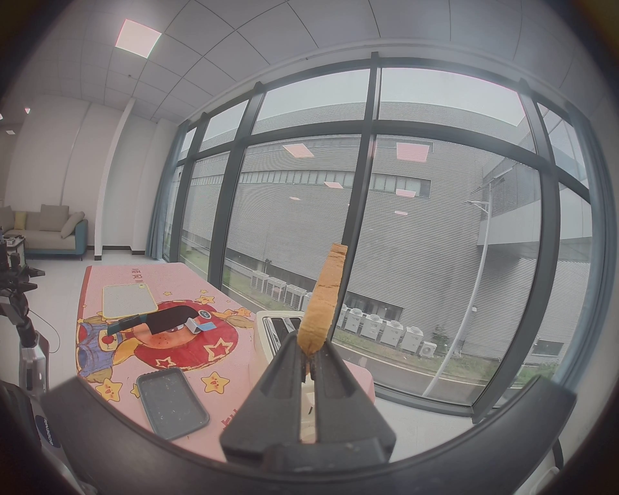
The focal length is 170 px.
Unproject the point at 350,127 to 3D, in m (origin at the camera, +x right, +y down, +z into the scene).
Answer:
(0.327, -0.941, 1.118)

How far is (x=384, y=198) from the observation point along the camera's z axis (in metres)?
1.065

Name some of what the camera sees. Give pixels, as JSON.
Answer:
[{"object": "slice", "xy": [323, 302]}]

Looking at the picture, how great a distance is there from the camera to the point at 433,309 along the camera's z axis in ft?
2.954

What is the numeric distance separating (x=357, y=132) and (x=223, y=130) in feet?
6.723

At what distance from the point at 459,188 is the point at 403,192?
0.381 m

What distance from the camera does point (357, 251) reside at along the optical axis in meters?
1.148

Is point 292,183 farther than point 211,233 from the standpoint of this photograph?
No

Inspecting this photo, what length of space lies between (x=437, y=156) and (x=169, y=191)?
413.9 centimetres

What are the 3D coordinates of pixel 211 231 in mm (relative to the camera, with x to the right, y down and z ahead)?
(-1256, -209, 1983)

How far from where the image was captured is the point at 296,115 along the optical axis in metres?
1.430

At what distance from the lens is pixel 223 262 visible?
1.905 meters

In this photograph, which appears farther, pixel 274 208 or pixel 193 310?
pixel 274 208

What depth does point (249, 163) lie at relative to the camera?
174.9 cm

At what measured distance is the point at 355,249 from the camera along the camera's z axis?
1.146m

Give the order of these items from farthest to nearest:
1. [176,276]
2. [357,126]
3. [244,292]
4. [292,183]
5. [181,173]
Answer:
[181,173] > [244,292] > [292,183] > [357,126] > [176,276]

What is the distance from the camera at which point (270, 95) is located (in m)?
1.652

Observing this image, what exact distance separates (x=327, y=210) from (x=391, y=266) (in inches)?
24.57
